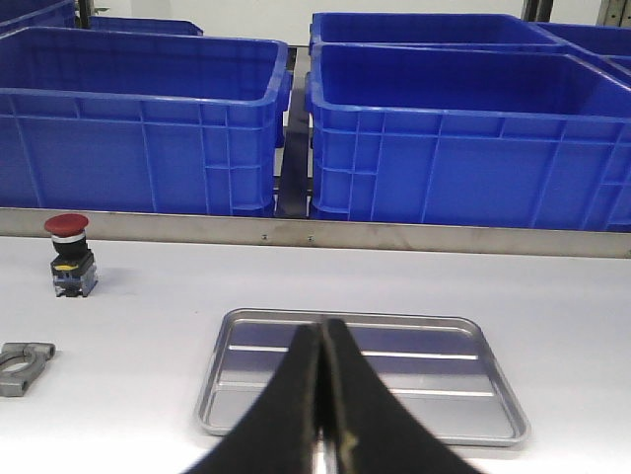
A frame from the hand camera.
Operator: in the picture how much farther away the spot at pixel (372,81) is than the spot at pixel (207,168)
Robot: 9.5 inches
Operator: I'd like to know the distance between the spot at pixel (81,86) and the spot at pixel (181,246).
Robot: 16.0 inches
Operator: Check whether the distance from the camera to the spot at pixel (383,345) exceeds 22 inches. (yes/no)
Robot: no
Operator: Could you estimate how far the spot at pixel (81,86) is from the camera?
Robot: 32.1 inches
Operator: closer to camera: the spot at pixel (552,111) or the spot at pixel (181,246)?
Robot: the spot at pixel (181,246)
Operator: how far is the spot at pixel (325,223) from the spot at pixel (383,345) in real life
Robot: 8.0 inches
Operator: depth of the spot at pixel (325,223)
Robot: 23.7 inches
